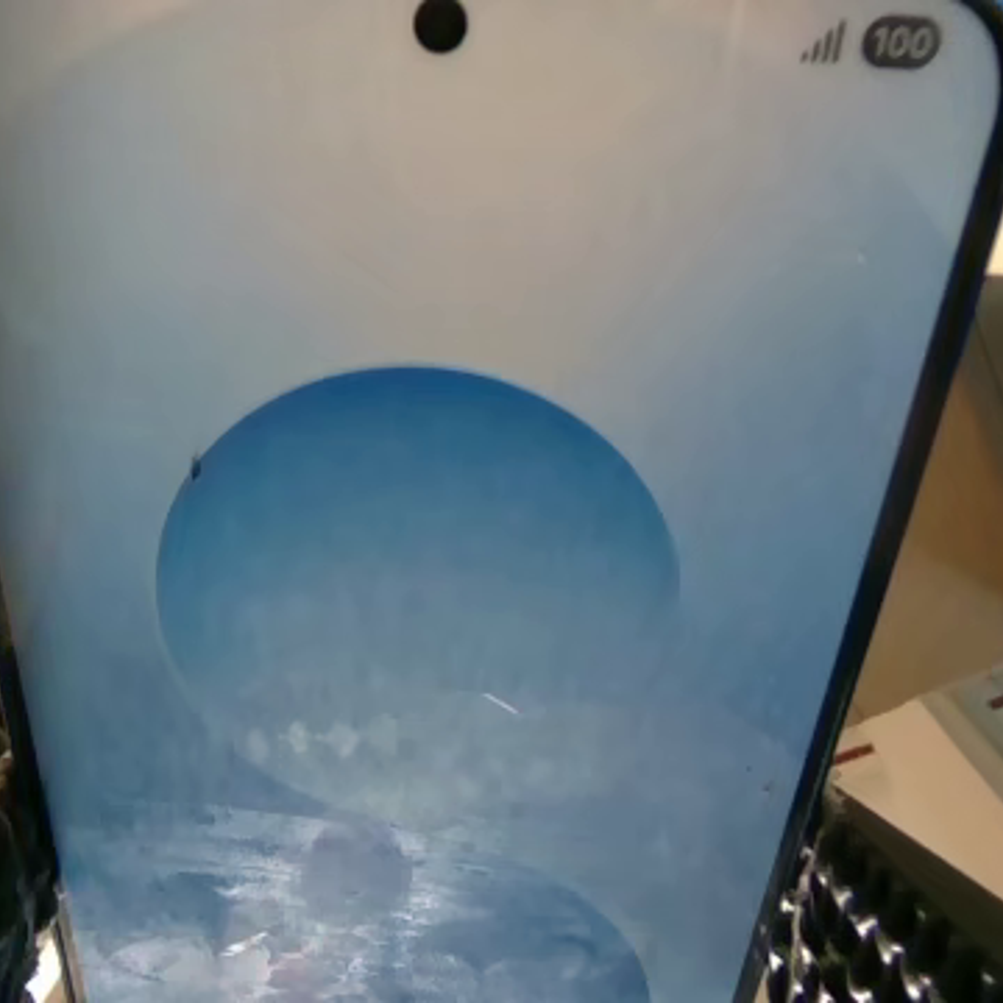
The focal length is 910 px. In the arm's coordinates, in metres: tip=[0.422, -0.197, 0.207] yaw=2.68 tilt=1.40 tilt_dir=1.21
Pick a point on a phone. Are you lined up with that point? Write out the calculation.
Phone: pixel (447, 296)
Going straight down, the gripper lands at: (411, 823)
Offset right in the picture ~ 0.029 m
Offset up in the picture ~ 0.013 m
Picture right, in the arm's axes = (cos(yaw), sin(yaw)) = (cos(2.68), sin(2.68)) = (-0.895, 0.445)
Picture up, in the arm's axes = (-sin(yaw), cos(yaw)) = (-0.445, -0.895)
Move = offset right * picture right + offset up * picture up = 0.029 * (-0.895, 0.445) + 0.013 * (-0.445, -0.895) = (-0.032, 0.001) m
Goal = tip + move = (0.422, -0.197) + (-0.032, 0.001) = (0.390, -0.196) m
Distance to move = sqrt((-0.032)**2 + 0.001**2) = 0.032 m
Lined up (within 0.02 m)? 0.032 >= 0.02, so no
